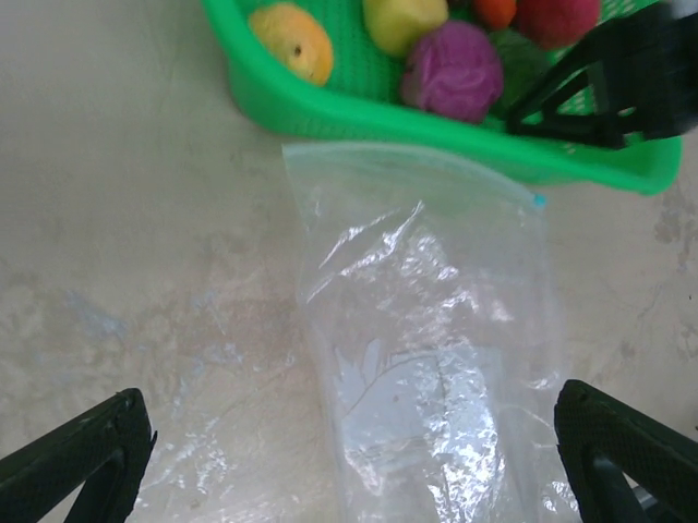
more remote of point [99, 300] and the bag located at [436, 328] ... the bag located at [436, 328]
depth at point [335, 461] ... 0.266 m
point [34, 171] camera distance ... 0.216 m
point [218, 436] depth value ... 0.237 m
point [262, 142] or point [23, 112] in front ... point [23, 112]
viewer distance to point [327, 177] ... 0.294 m
